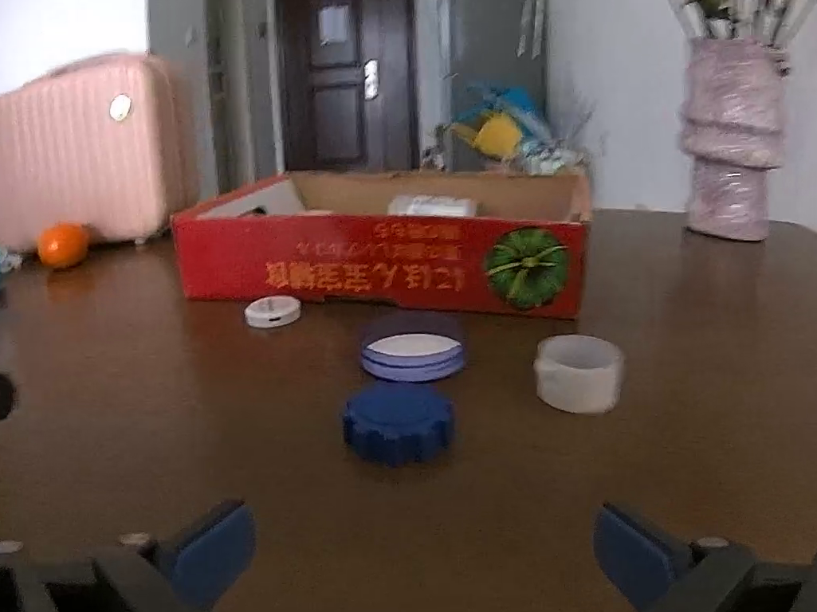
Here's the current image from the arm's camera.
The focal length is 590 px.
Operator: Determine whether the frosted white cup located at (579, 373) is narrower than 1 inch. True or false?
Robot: false
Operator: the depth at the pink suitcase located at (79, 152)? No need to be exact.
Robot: approx. 61 centimeters
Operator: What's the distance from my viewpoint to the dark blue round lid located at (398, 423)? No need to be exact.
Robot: approx. 27 centimeters
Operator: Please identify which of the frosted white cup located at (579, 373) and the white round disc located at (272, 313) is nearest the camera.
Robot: the frosted white cup
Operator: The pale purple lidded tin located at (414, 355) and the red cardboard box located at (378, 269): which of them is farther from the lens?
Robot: the red cardboard box
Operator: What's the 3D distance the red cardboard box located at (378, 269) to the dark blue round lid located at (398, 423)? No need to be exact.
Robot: approx. 19 centimeters
